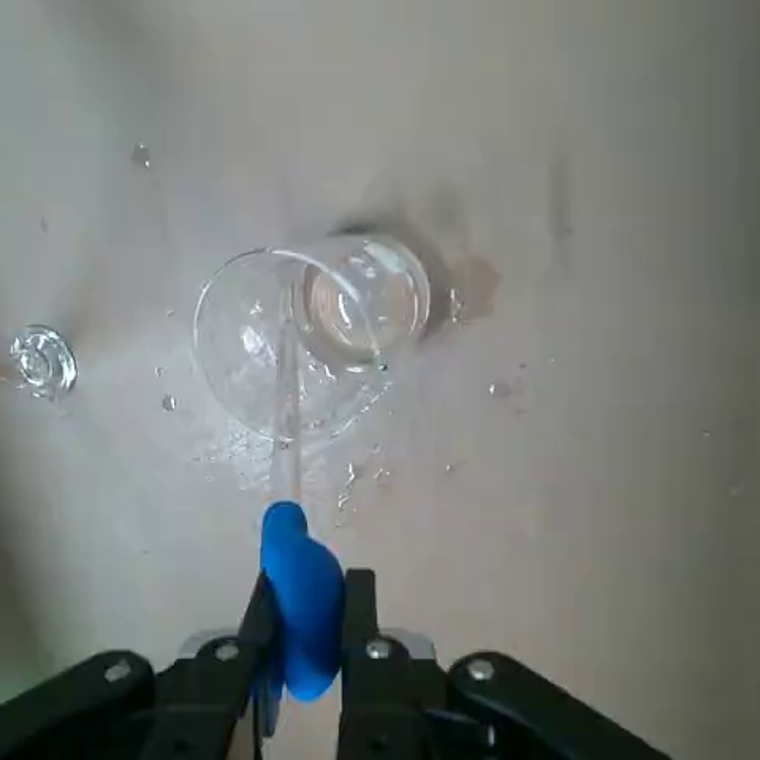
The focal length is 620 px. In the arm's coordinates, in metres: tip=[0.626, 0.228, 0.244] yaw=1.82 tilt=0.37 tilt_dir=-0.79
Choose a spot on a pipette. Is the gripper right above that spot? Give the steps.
Pipette: at (295, 547)
Where the gripper would land: (467, 358)
Offset right in the image ≈ 0.000 m
Offset up in the image ≈ 0.023 m (measured in the arm's xy plane; from this camera angle, the point appears below the landing spot)
Image right, in the arm's axes = (cos(yaw), sin(yaw)) = (cos(1.82), sin(1.82)) = (-0.247, 0.969)
Image up, in the arm's axes = (-sin(yaw), cos(yaw)) = (-0.969, -0.247)
Move = offset right · image right + offset up · image up = 0.000 · (-0.247, 0.969) + 0.023 · (-0.969, -0.247) = (-0.022, -0.006) m
Target = tip + move = (0.626, 0.228) + (-0.022, -0.006) = (0.604, 0.222) m
Distance to move = √((-0.022)² + (-0.006)²) = 0.023 m
Lined up (within 0.02 m)? 0.023 ≥ 0.02, so no
